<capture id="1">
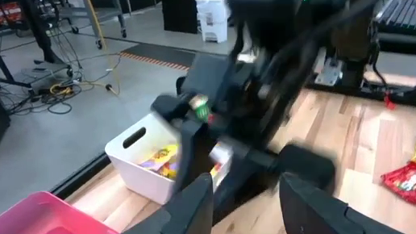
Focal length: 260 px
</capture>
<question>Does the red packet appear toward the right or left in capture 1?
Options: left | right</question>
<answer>right</answer>
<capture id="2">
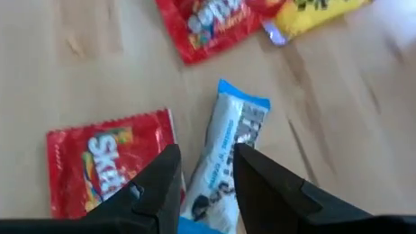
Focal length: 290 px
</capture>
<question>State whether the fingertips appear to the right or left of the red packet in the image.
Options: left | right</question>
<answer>right</answer>
